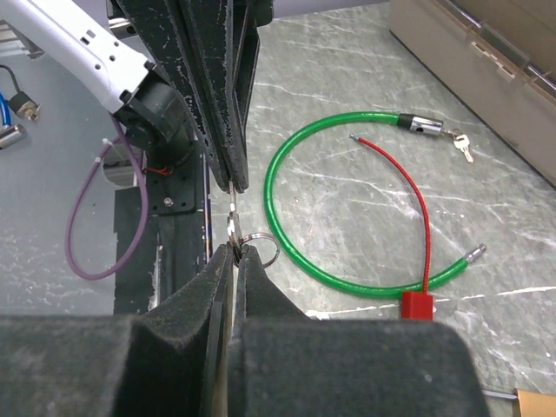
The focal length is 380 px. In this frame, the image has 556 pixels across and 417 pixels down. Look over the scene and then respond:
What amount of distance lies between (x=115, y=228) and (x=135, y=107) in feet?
0.60

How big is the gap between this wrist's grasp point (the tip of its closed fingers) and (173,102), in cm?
32.8

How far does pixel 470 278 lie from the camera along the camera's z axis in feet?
1.52

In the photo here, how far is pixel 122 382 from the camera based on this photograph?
0.101 feet

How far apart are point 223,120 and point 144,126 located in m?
0.31

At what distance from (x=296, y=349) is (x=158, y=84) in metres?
0.44

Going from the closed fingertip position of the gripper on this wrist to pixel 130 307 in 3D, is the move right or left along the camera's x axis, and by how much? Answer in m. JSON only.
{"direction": "left", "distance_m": 0.167}

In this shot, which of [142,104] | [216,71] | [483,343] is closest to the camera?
[216,71]

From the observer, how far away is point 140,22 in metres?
0.12

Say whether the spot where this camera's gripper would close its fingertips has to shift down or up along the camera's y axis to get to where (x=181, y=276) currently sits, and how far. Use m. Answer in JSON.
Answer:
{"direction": "down", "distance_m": 0.069}

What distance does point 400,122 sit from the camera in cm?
54.3

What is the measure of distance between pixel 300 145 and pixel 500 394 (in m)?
0.38

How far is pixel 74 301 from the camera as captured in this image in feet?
1.51

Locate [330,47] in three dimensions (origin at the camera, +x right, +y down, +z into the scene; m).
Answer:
(0.085, -0.264, 0.622)

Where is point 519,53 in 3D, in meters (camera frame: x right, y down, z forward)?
(0.268, -0.173, 0.435)

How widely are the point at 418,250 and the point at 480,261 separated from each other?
73mm

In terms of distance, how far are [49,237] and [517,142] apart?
0.64m

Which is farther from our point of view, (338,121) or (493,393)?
(338,121)

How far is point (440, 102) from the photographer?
0.57 meters

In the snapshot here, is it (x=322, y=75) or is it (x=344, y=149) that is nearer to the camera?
(x=344, y=149)

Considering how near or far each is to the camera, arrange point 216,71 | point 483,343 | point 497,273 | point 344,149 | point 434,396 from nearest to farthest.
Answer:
point 434,396, point 216,71, point 483,343, point 497,273, point 344,149

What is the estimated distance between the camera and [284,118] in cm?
56.8

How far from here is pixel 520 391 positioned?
40.1 cm

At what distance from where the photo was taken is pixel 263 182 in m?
0.52

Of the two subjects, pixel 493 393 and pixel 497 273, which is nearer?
pixel 493 393

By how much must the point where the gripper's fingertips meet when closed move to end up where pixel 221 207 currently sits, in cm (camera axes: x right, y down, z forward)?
(-6.3, -2.0, 36.4)

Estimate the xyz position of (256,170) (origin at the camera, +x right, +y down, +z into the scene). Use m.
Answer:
(-0.031, -0.053, 0.533)
